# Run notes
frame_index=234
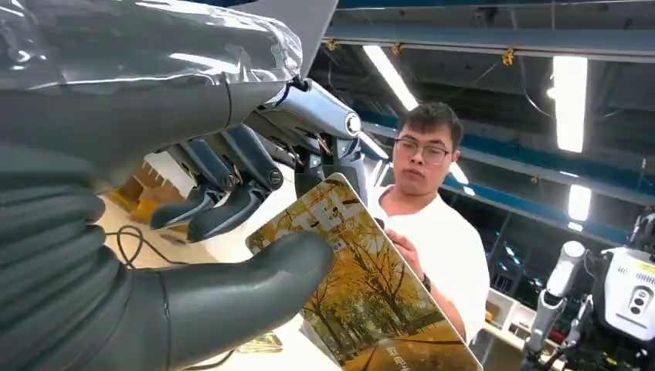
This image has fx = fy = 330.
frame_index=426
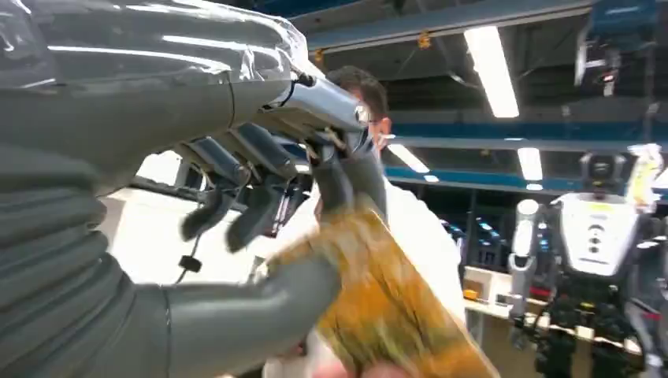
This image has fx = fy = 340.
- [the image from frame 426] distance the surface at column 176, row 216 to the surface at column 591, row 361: 1.83 m
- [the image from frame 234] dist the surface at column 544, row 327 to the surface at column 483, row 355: 0.83 m
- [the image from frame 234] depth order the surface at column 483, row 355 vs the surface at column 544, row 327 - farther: the surface at column 483, row 355
